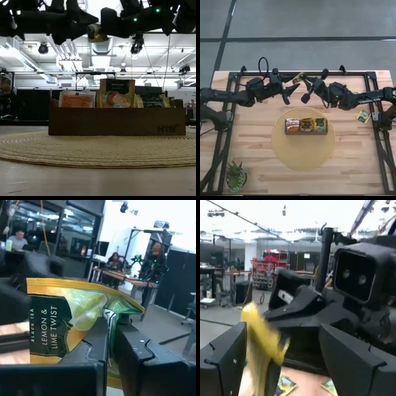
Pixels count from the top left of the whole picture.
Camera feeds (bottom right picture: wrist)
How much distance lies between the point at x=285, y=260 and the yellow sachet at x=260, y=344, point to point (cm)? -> 560.3 cm
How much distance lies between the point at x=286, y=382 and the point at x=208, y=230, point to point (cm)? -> 574.9 cm
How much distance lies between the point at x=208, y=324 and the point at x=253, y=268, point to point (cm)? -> 279.6 cm
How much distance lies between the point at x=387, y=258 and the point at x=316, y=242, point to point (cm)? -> 569.6 cm
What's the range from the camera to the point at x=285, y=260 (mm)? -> 5559 mm
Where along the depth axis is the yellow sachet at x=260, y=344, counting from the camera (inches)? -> 4.1 in
